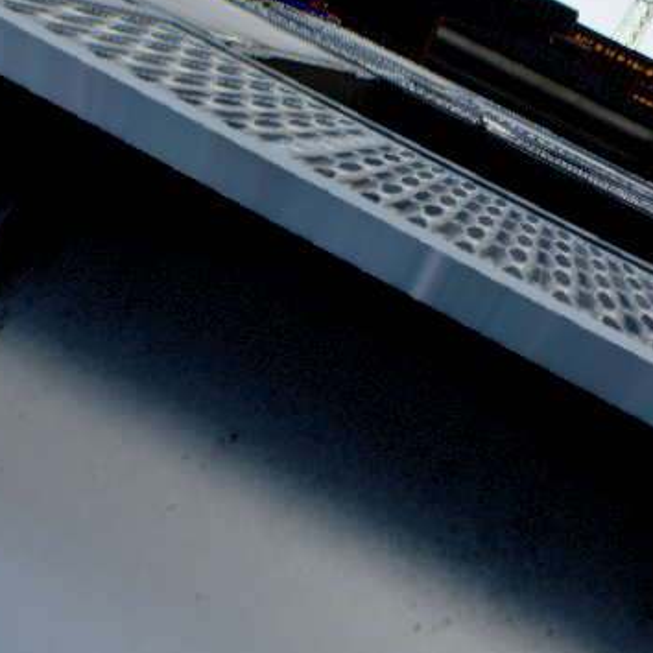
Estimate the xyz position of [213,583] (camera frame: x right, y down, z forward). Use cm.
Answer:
(-19, 43, 94)

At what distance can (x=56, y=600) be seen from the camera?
0.99m

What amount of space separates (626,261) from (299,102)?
2.19ft

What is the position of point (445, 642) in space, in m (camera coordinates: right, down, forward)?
(0.19, 0.50, 0.87)

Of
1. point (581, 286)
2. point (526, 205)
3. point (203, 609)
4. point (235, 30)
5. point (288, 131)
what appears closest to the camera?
point (581, 286)

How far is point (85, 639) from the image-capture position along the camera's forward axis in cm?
98

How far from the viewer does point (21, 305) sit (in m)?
1.06

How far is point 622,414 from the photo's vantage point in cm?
101

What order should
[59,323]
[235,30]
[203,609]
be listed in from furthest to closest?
[235,30]
[59,323]
[203,609]

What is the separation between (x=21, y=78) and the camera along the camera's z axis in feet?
2.42

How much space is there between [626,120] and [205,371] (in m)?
8.06

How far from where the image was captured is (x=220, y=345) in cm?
102

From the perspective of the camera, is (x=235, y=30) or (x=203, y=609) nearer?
(x=203, y=609)

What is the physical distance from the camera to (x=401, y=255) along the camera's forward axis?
64cm

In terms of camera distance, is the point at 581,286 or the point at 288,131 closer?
the point at 581,286

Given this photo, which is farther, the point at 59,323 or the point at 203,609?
the point at 59,323

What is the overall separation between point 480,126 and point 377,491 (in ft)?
6.28

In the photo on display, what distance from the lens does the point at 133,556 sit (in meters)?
0.97

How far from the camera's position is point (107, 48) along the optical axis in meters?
0.86

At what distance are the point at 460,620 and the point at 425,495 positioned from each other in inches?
8.0

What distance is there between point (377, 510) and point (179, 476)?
33cm

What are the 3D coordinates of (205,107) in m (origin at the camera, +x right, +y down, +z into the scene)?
(-0.15, -0.27, 0.79)

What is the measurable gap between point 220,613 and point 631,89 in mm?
26540
